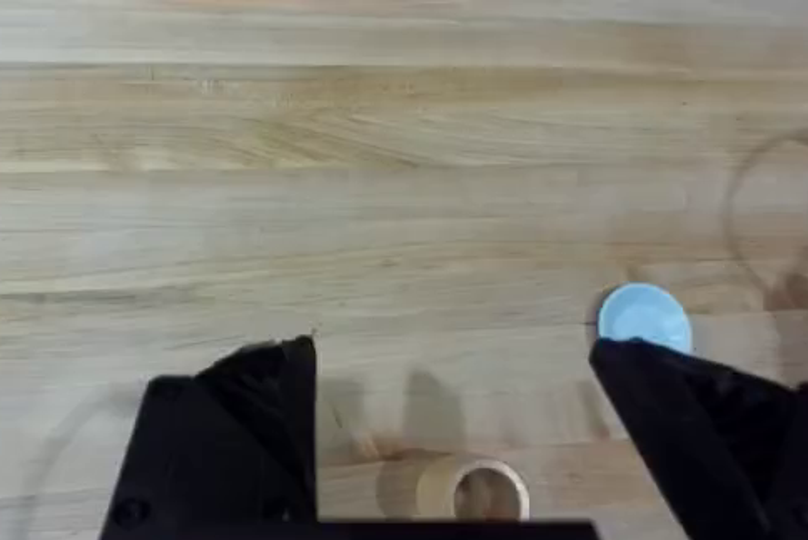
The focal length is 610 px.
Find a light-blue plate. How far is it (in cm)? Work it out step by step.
Position in the image: (643, 315)
Edges: (601, 306), (688, 322)
Size in the image = √((688 − 601)² + (322 − 306)²) = 88 px
True size ≈ 7.3 cm
Distance = focal length × true size ÷ size in the image = 610 × 7.3 ÷ 88 = 50.6 cm
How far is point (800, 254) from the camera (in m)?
0.527
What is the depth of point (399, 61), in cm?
51.5
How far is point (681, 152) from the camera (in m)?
0.534
